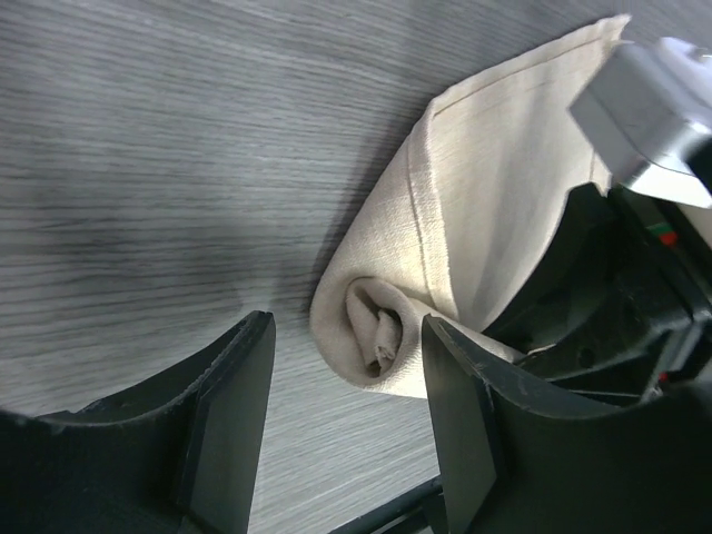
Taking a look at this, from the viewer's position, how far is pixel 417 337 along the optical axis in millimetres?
158

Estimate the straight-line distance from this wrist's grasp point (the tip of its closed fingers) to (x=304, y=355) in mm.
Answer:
42

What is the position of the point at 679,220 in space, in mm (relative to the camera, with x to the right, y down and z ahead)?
(112, -17, 151)

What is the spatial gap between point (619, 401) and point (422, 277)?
0.102 meters

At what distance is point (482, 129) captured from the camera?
208 millimetres

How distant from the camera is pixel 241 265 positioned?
6.00 inches

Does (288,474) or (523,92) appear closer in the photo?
(288,474)

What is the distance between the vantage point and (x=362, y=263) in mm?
171

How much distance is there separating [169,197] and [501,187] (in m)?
0.168

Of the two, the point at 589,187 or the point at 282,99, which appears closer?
the point at 282,99

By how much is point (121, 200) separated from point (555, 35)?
220 mm

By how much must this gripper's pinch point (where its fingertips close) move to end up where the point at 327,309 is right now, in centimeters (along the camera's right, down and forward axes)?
(-0.8, -0.2, 2.3)

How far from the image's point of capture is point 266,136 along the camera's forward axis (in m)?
0.144

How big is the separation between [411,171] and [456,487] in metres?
0.111

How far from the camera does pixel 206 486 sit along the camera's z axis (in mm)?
79

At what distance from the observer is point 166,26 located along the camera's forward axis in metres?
0.118

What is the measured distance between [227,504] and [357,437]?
0.135 m

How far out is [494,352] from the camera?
21.0 cm

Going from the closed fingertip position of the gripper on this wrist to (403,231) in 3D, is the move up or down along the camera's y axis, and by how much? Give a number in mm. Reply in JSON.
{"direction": "up", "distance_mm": 33}

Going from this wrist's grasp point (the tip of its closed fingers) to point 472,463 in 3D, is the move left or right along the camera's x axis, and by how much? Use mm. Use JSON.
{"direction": "right", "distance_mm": 27}

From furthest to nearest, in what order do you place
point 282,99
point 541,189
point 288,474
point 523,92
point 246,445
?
point 541,189 → point 523,92 → point 288,474 → point 282,99 → point 246,445

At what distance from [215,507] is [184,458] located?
0.073 feet

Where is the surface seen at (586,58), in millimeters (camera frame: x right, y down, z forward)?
(130, -120, 245)

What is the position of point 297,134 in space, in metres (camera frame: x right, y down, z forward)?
(-0.021, -0.047, 0.151)

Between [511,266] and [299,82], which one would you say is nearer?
[299,82]

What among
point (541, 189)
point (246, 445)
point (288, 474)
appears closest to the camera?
point (246, 445)

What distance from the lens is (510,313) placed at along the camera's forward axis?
0.216 m
